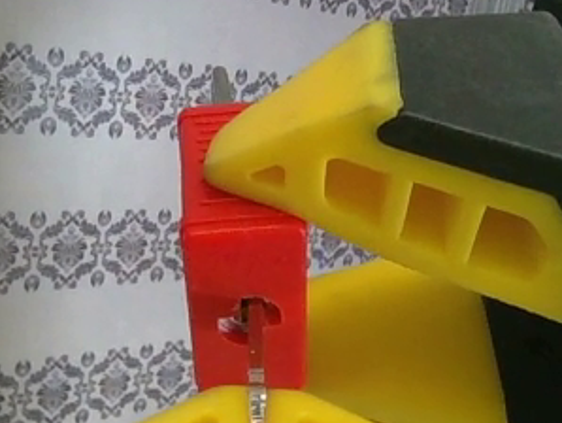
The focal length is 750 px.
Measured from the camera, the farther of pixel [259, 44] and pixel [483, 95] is pixel [259, 44].
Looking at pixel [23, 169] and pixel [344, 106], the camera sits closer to pixel [344, 106].
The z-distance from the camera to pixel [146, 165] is 64.9 cm.
